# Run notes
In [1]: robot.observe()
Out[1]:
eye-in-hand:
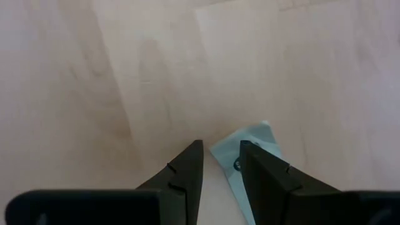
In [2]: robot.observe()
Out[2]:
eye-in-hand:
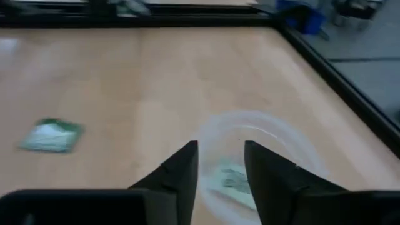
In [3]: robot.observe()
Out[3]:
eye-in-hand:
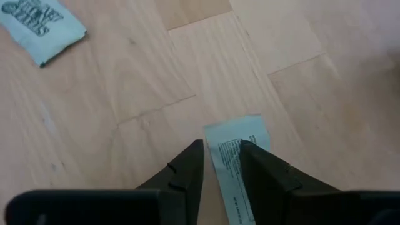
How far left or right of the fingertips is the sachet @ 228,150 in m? 0.004 meters right
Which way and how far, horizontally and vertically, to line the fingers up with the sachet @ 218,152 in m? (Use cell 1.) 0.000 meters left, 0.008 meters down
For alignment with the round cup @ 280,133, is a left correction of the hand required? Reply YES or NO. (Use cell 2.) NO
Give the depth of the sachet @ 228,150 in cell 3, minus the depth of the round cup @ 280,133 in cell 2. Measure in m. -0.130 meters
